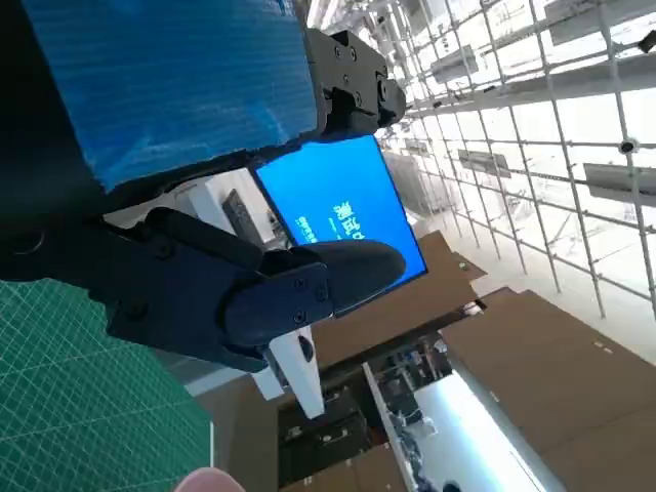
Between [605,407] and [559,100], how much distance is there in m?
2.24

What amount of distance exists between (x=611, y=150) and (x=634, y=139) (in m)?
0.29

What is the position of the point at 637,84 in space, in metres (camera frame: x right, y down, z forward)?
(1.842, -0.973, 2.363)

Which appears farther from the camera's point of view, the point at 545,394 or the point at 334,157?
the point at 545,394

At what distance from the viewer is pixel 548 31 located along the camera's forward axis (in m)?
2.85

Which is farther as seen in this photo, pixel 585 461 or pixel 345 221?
pixel 585 461

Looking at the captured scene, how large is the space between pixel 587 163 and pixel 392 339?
2132 mm

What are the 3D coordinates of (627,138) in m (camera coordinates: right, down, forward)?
(1.946, -0.708, 2.570)

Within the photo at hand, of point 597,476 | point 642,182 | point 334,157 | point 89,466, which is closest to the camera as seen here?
point 89,466

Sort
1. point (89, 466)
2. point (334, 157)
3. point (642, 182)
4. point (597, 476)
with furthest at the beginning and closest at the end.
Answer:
point (642, 182)
point (597, 476)
point (334, 157)
point (89, 466)

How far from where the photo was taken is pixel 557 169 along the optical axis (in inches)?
135.75

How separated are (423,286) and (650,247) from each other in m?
1.79

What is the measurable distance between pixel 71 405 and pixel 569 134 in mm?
3668

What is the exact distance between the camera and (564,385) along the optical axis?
2467 millimetres

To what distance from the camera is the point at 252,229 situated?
120.0 centimetres

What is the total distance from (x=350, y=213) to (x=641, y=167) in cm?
252.8

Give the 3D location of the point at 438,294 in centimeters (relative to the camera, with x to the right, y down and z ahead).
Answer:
(107.8, 44.7, 388.5)

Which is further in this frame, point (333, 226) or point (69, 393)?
point (333, 226)

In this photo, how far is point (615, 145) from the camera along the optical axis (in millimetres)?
2736

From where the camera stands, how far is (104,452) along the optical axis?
33.9 cm

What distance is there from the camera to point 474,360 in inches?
116.04

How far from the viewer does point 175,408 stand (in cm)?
48.6

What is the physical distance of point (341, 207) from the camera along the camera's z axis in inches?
45.50
